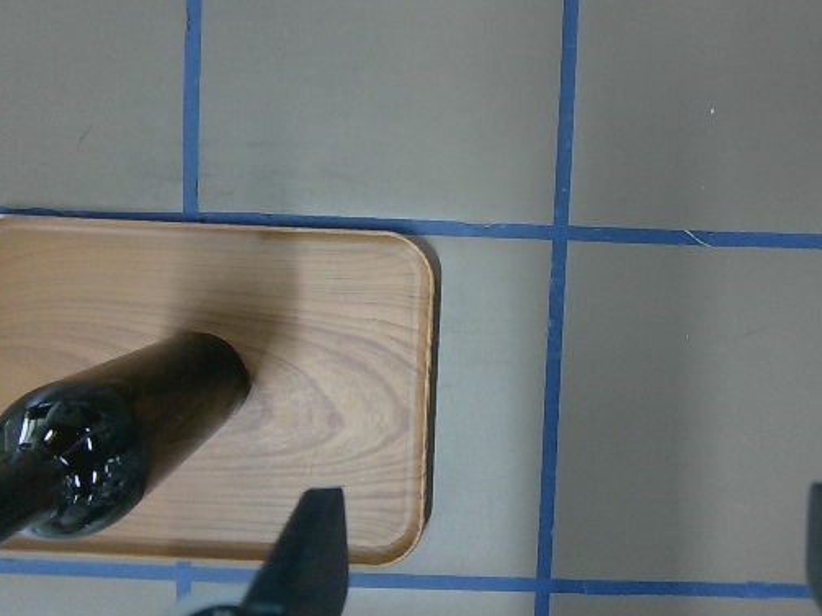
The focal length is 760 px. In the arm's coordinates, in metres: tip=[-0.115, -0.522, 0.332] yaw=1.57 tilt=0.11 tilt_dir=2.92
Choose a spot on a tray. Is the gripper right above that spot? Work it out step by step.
Tray: at (324, 311)
Going straight down, the gripper lands at: (524, 314)
Error right in the picture: about -0.133 m
Error up in the picture: about 0.005 m
Picture right, in the arm's axes = (cos(yaw), sin(yaw)) = (cos(1.57), sin(1.57)) = (0.001, 1.000)
Picture up, in the arm's axes = (-sin(yaw), cos(yaw)) = (-1.000, 0.001)
Move = error right * picture right + error up * picture up = -0.133 * (0.001, 1.000) + 0.005 * (-1.000, 0.001) = (-0.005, -0.133) m
Goal = tip + move = (-0.115, -0.522) + (-0.005, -0.133) = (-0.120, -0.655) m
Distance to move = sqrt((-0.005)^2 + (-0.133)^2) = 0.133 m
Lined up (within 0.02 m)? 0.133 >= 0.02, so no
